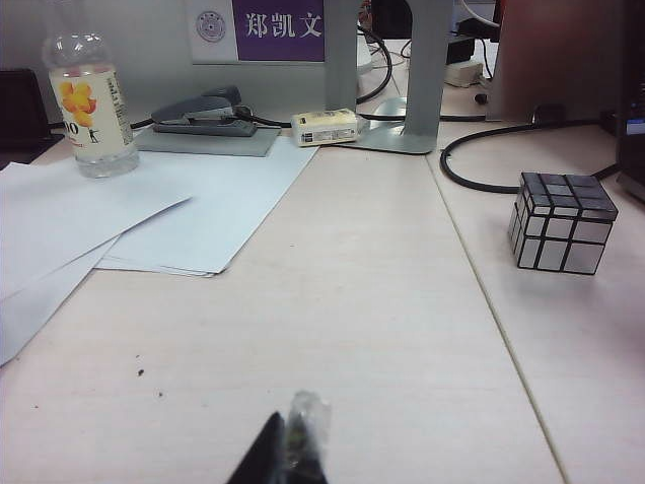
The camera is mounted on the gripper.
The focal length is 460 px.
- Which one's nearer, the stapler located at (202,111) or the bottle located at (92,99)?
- the bottle
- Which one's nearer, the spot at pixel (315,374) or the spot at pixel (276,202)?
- the spot at pixel (315,374)
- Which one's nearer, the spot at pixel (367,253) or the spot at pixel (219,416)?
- the spot at pixel (219,416)
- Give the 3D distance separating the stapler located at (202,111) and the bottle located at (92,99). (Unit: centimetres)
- around 15.1 centimeters
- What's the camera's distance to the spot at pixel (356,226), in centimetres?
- around 42.1 centimeters
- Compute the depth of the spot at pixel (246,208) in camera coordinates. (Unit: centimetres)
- around 45.0 centimeters
